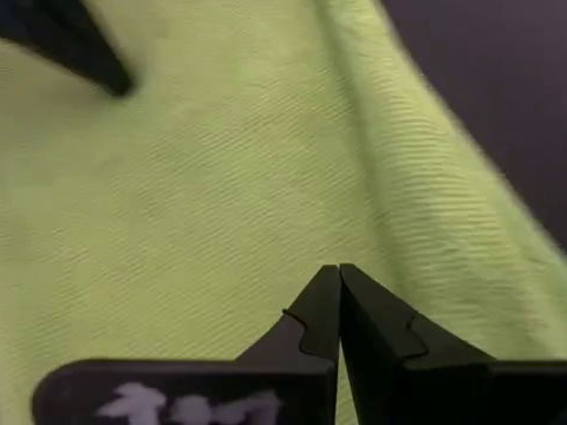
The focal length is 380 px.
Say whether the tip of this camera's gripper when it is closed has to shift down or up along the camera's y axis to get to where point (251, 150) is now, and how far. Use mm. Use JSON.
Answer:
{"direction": "up", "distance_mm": 43}

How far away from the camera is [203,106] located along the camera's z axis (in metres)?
0.16

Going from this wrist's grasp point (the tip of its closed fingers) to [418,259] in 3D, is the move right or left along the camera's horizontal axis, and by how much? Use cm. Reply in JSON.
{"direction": "right", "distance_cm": 2.7}

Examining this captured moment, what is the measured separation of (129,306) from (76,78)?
10.7 cm

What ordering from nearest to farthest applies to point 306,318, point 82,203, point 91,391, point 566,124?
point 91,391 < point 306,318 < point 566,124 < point 82,203

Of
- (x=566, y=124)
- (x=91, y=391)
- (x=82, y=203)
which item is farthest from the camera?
(x=82, y=203)

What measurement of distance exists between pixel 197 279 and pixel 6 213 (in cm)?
8.9

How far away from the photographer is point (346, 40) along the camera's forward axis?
14.7 centimetres

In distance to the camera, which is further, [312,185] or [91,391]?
[312,185]

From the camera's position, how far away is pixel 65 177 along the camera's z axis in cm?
16.0

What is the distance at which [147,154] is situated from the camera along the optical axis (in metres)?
0.16

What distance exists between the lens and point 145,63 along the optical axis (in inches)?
6.66

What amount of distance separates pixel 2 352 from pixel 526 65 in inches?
8.77

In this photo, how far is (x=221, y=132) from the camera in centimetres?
15.3

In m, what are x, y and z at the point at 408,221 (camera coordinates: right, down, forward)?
(0.040, 0.003, 0.121)

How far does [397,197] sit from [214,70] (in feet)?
0.31

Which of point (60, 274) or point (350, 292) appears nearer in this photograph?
point (350, 292)

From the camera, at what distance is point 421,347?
6.0 cm

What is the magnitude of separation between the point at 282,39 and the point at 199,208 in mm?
79

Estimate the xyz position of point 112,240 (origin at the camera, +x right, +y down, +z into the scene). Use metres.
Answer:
(-0.065, 0.011, 0.148)

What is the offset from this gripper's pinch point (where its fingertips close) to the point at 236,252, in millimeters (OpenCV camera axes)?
(-32, -5, 30)

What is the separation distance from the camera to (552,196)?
125 mm

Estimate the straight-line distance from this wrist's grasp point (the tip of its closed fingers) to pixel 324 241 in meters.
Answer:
0.03

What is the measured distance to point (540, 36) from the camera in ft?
0.48

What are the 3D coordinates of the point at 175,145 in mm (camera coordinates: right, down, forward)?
(-43, -27, 155)

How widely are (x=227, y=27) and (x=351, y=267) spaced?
12.2 centimetres
